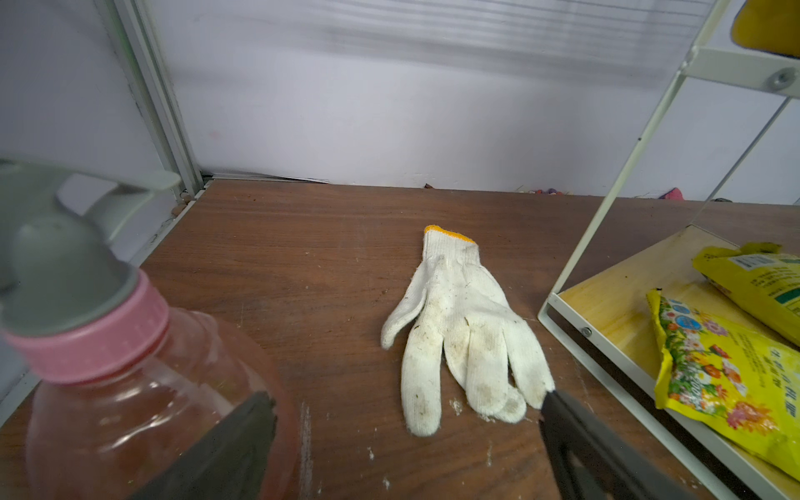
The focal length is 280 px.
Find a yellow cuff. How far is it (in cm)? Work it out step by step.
Location: (450, 233)
Endpoints: (425, 227), (468, 237)
Span in the image = sqrt((468 - 425)^2 + (237 - 227)^2) = 44 px
Actual span: about 5.1 cm
Distance from the camera = focal length * actual span / span in the image = 280 * 5.1 / 44 = 32.5 cm
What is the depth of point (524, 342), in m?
0.225
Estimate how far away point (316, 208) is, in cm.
37.6
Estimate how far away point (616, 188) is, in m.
0.189
